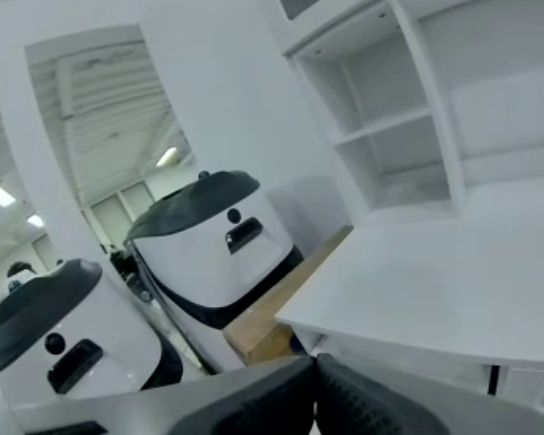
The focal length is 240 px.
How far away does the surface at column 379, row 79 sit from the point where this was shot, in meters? 0.645 m
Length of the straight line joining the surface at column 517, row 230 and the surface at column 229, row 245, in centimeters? 82.0 cm
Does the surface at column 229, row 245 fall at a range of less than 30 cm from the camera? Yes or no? no
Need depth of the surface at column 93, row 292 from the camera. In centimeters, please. 60.8 cm
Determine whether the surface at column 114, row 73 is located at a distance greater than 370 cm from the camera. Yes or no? no
